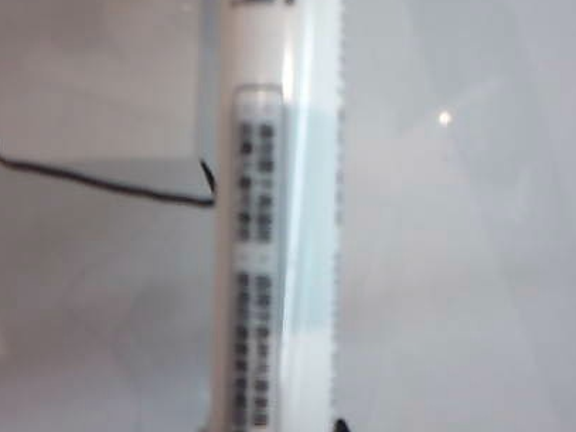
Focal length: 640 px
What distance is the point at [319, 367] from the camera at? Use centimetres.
7.7 cm
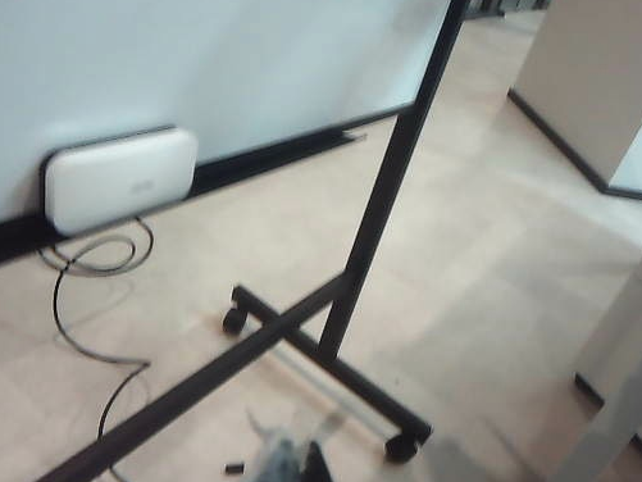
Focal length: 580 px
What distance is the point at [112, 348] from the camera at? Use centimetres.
124.1 cm
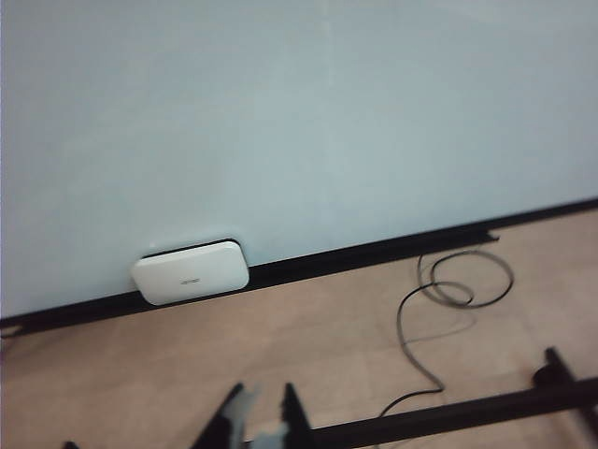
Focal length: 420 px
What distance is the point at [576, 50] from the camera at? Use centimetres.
39.3 cm
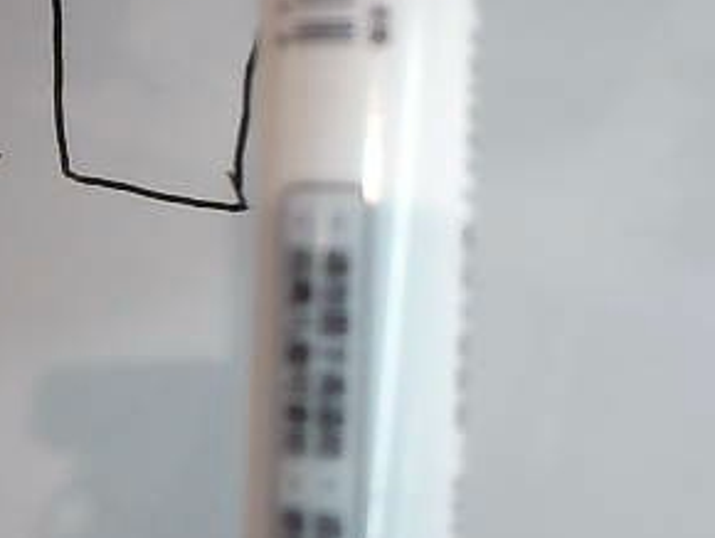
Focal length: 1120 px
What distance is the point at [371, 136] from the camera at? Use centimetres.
7.6 cm
